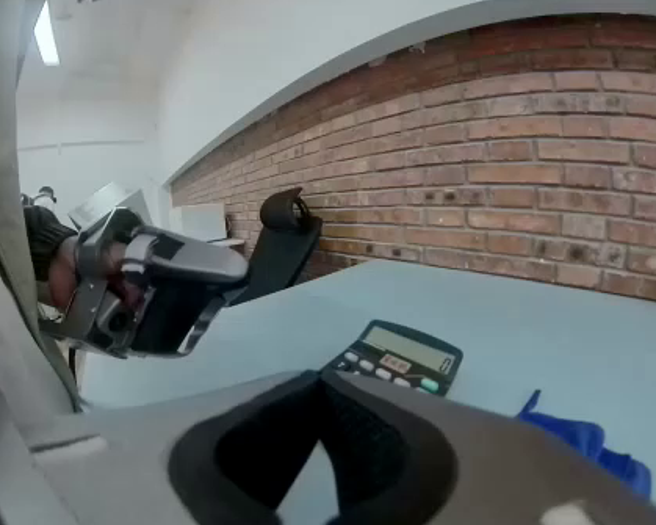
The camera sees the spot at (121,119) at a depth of 2287 millimeters.
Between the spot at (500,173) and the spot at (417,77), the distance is 372 millimeters.
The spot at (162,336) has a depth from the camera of 178 millimeters.
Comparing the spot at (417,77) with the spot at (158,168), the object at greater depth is the spot at (158,168).
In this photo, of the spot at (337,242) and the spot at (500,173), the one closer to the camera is the spot at (500,173).
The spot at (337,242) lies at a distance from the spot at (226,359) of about 678 millimeters.
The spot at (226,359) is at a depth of 301 millimeters.
